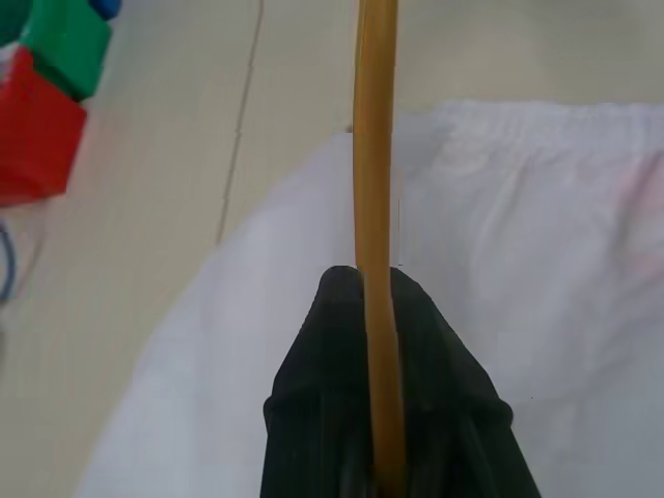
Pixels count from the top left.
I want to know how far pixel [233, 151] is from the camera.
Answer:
33.3 centimeters
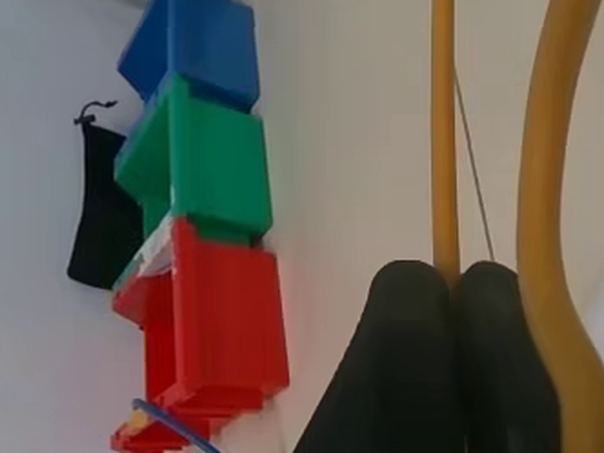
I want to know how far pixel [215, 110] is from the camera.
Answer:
62.5 centimeters
